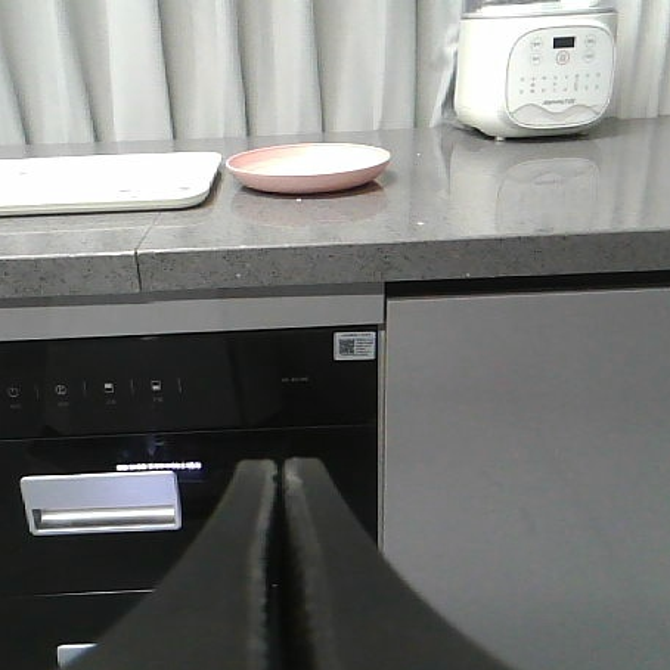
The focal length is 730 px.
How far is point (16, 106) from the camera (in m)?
1.250
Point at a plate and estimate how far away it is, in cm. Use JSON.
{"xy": [297, 161], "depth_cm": 95.9}
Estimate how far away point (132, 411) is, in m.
0.751
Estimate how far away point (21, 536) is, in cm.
81.7
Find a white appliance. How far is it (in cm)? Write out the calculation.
Position in the image: (536, 59)
Opposite edges: (458, 69), (613, 69)
Size in the image = 613 - 458 = 155 px
Actual size ≈ 21.5 cm
Distance = focal length * actual size / size in the image = 730 * 21.5 / 155 = 101.3 cm
